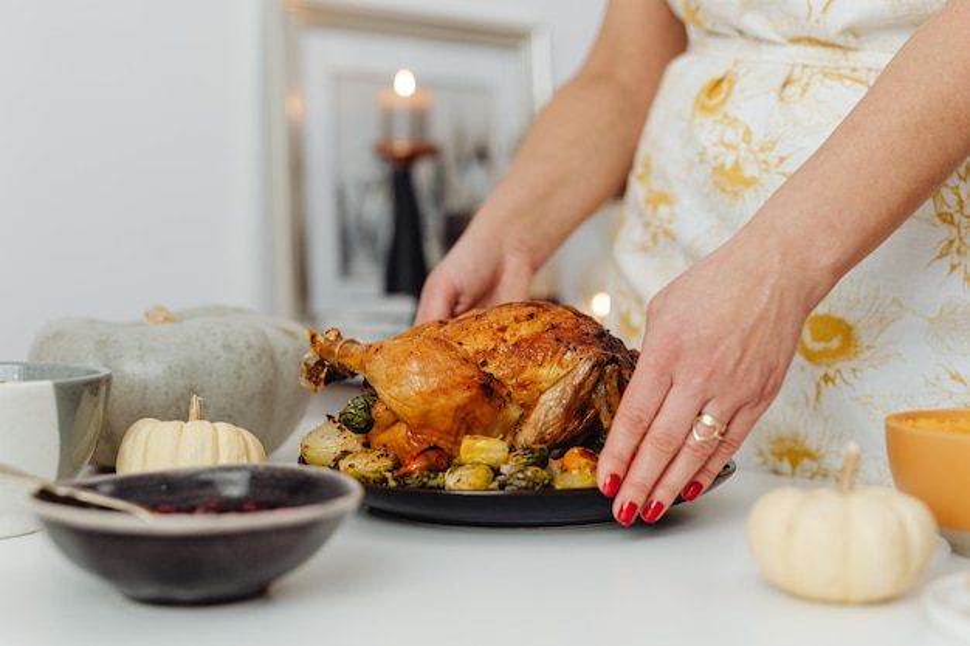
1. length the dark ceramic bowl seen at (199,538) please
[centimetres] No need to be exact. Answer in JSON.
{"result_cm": 16}
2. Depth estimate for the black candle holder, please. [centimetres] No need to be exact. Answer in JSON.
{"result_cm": 223}
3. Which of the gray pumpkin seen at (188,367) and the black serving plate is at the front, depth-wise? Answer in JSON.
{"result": "black serving plate"}
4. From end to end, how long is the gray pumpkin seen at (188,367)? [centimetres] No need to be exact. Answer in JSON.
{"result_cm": 21}
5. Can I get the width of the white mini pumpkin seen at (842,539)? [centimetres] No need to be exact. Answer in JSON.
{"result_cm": 10}
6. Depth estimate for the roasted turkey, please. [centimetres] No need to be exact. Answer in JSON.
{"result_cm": 120}
